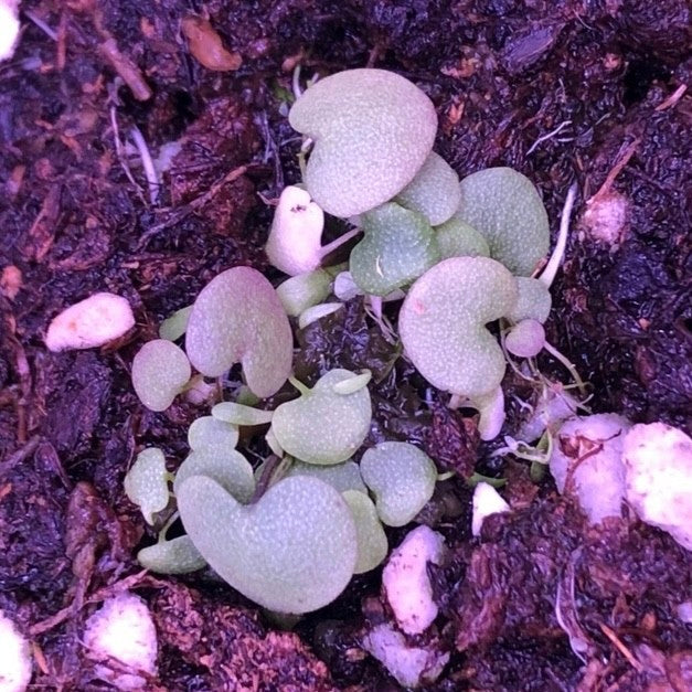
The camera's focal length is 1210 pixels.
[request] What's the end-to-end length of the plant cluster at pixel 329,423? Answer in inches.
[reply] 1.1 inches
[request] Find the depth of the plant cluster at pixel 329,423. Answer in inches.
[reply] 2.7 inches
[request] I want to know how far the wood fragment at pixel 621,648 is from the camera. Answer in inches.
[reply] 2.5 inches
